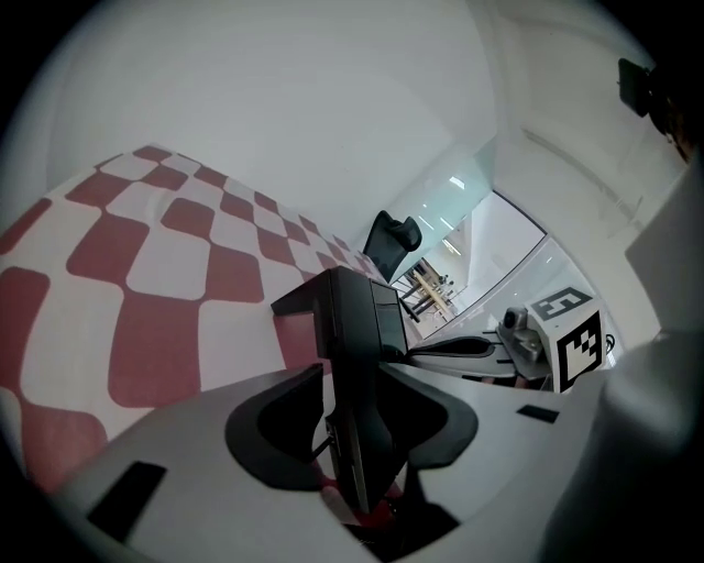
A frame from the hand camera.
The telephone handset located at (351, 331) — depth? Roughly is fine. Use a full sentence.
The camera is separated from the telephone handset located at (351, 331) by 12 cm.
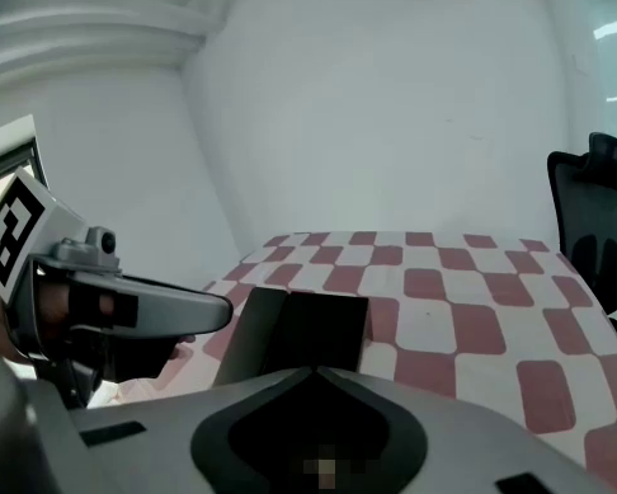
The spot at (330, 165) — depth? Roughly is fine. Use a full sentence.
The camera is separated from the spot at (330, 165) by 100 cm.
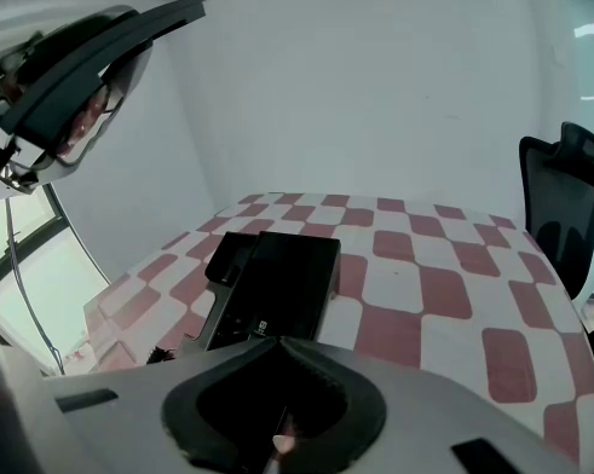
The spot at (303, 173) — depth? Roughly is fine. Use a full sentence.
The camera is separated from the spot at (303, 173) by 107 cm.
